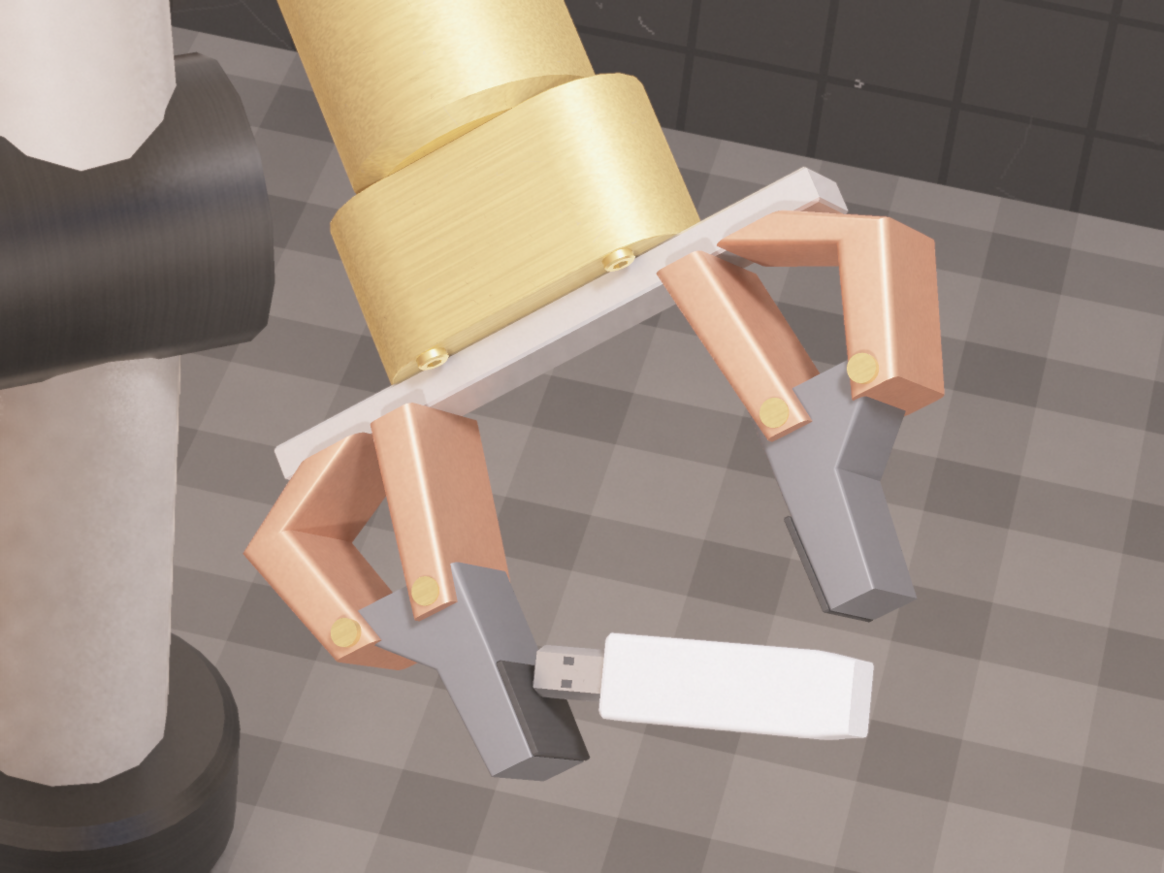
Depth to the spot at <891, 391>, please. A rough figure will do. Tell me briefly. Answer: 61 centimetres or so.
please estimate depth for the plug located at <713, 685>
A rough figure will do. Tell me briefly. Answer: Close to 61 centimetres.
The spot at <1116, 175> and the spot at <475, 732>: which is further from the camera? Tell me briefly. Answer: The spot at <1116, 175> is further.
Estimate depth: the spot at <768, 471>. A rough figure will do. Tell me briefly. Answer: It's about 115 centimetres away.
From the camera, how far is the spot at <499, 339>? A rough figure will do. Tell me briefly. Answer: About 63 centimetres from the camera.
